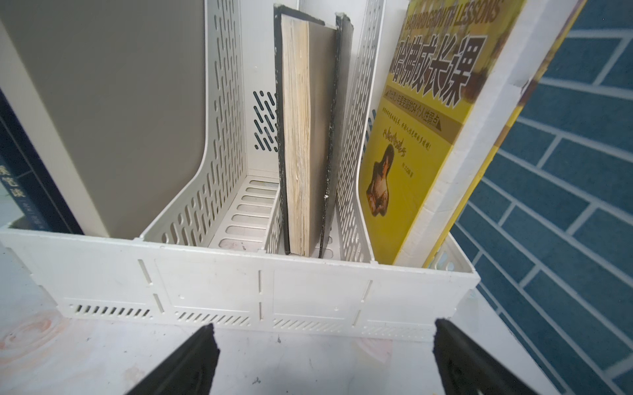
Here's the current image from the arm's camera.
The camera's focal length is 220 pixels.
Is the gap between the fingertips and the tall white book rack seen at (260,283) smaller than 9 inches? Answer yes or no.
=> yes
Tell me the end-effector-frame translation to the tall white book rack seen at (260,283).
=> 1.8 inches to the left, 1.7 inches down, 2.6 inches forward
